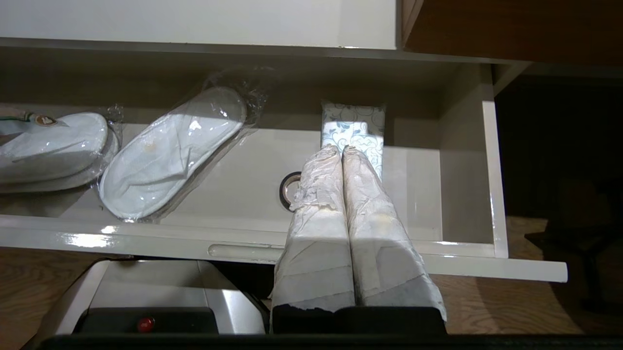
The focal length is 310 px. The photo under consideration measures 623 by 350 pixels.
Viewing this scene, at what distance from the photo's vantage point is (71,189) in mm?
522

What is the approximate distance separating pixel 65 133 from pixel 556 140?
123.1cm

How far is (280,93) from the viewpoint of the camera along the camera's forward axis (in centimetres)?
55.9

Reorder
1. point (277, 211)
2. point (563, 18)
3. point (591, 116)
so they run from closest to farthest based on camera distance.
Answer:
1. point (563, 18)
2. point (277, 211)
3. point (591, 116)

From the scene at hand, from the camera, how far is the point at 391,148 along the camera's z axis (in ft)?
1.746

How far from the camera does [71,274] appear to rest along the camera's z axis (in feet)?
2.827

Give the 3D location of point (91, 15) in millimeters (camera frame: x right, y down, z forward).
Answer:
(-263, -189, 364)

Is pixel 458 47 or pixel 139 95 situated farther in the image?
pixel 139 95

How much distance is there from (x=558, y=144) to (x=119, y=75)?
3.834ft

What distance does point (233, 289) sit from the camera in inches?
24.08

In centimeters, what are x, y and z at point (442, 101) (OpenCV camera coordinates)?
(21.1, -12.5, 52.0)

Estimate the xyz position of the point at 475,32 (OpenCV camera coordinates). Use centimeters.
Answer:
(15.5, -14.0, 30.4)

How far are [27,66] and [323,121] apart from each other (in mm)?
532

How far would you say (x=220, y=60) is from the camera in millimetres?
492

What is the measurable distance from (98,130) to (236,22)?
0.315 metres

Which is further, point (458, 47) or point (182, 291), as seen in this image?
point (182, 291)

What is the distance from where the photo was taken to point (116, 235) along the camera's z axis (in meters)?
0.345

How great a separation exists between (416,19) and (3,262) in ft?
3.919

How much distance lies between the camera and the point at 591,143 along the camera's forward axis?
963 mm

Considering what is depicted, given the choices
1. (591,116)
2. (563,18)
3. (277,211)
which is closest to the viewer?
(563,18)

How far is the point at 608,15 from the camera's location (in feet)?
0.875

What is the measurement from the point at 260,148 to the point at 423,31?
319 millimetres

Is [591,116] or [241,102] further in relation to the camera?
[591,116]
